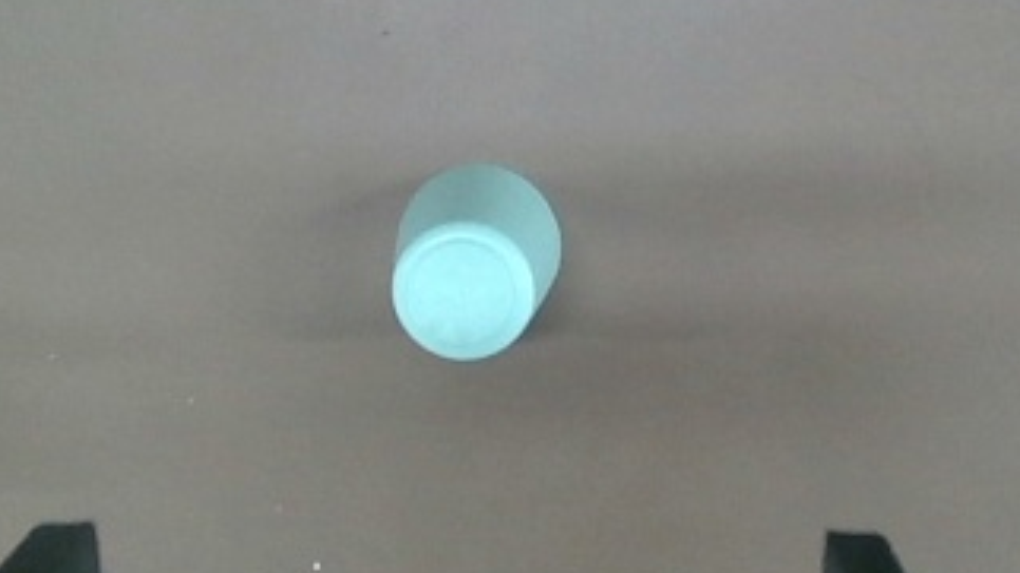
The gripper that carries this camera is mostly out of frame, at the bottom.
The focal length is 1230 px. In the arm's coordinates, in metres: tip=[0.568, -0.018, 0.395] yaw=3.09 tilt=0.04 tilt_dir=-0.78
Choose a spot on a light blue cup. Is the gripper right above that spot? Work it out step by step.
Light blue cup: pixel (479, 239)
Going straight down, the gripper lands at: (548, 167)
Gap right in the image ≈ -0.025 m
Gap up in the image ≈ -0.016 m
Image right, in the arm's axes = (cos(yaw), sin(yaw)) = (cos(3.09), sin(3.09)) = (-0.999, 0.052)
Image up, in the arm's axes = (-sin(yaw), cos(yaw)) = (-0.052, -0.999)
Move = gap right * image right + gap up * image up = -0.025 * (-0.999, 0.052) + (-0.016) * (-0.052, -0.999) = (0.026, 0.015) m
New position = tip + move = (0.568, -0.018) + (0.026, 0.015) = (0.594, -0.003) m
Distance to move = sqrt(0.026^2 + 0.015^2) = 0.030 m
Lined up (within 0.02 m)? 0.030 >= 0.02, so no
